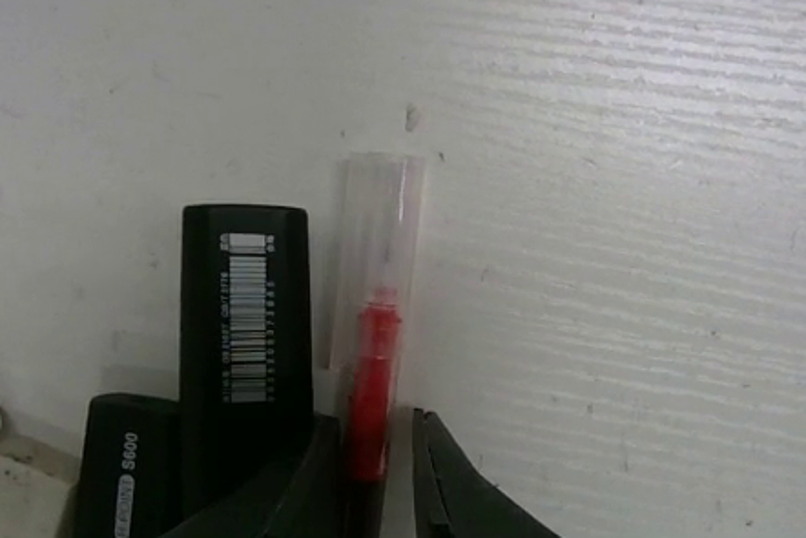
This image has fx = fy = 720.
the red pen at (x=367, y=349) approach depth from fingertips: 1.0cm
